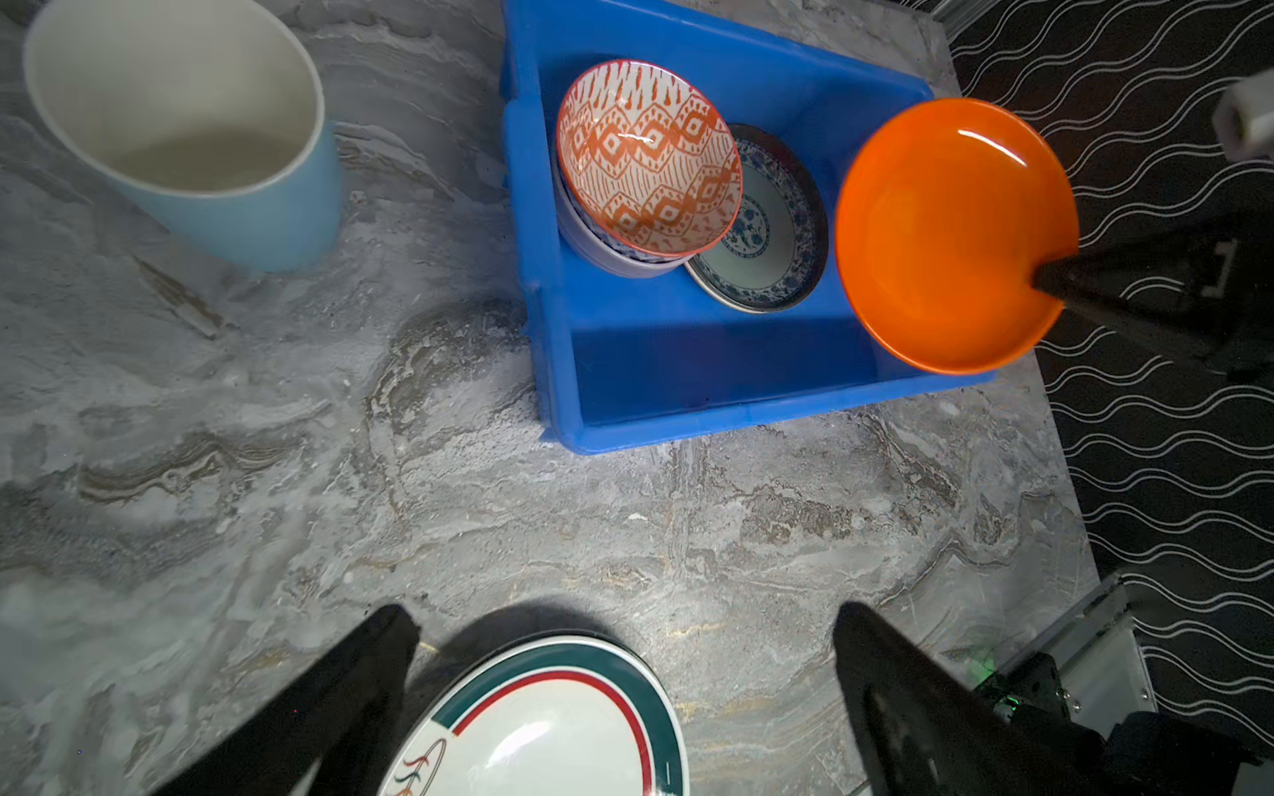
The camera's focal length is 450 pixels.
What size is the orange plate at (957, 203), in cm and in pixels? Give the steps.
Physical span ≈ 15.1 cm
Opposite edges: (920, 367), (990, 104)
Apparent span = √((990 - 920)² + (367 - 104)²) = 272 px
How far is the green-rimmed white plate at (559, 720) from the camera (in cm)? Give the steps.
Physical span ≈ 14.6 cm
Opposite edges: (425, 715), (675, 715)
Apparent span = 675 - 425 = 250 px
Distance = focal length × physical span / apparent span = 450 × 14.6 / 250 = 26.3 cm
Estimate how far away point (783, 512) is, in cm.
36.8
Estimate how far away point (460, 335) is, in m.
0.29
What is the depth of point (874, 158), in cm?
25.8
